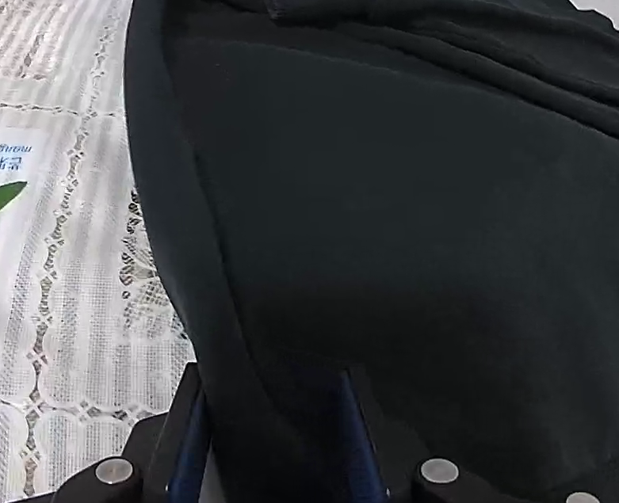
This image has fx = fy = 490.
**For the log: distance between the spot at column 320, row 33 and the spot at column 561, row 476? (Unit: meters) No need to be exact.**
Approx. 0.22 meters

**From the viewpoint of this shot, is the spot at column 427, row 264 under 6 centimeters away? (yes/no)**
No

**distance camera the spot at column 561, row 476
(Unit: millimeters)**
Approx. 129 millimeters

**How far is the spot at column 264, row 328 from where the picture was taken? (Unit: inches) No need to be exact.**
Approx. 5 inches

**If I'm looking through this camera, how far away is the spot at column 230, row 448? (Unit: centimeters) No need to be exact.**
Approx. 10 centimeters

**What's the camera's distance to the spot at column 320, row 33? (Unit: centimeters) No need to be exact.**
Approx. 23 centimeters

